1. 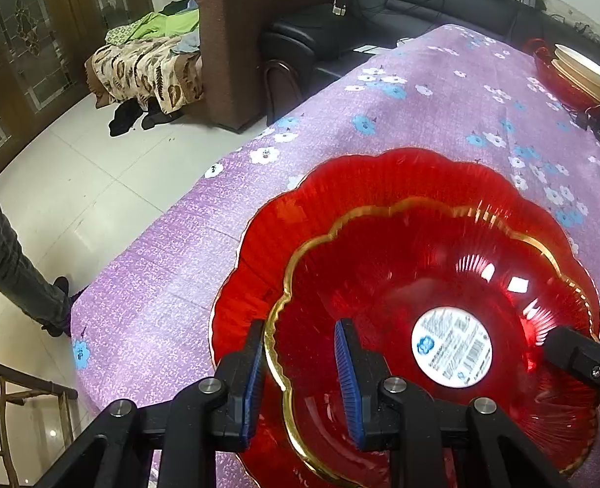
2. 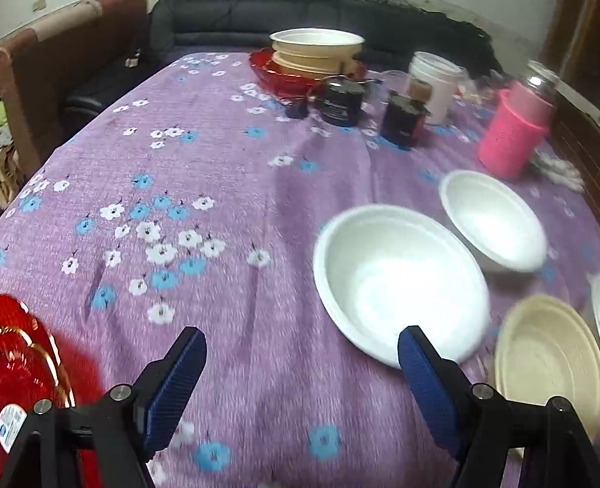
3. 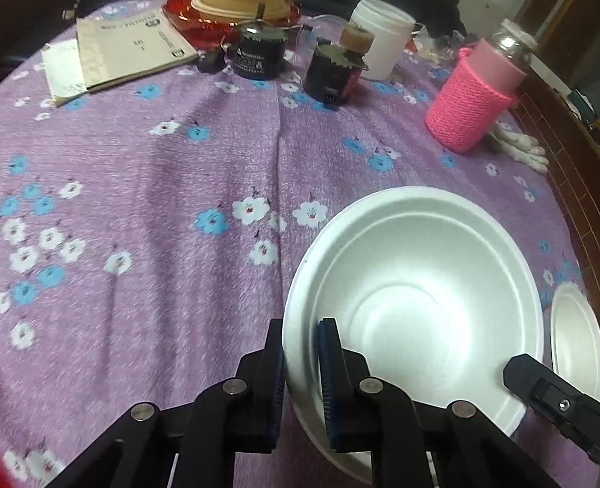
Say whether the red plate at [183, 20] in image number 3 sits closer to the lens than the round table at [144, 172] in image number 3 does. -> No
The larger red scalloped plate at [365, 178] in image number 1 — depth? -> 14.9cm
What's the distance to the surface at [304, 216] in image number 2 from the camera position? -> 27.6cm
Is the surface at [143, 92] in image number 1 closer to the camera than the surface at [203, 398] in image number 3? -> No
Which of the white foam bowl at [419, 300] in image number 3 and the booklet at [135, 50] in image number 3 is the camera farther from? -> The booklet
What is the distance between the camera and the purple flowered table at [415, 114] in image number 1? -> 25.6cm
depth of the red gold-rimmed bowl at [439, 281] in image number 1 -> 14.4cm
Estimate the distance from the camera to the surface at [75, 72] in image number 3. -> 24.4cm
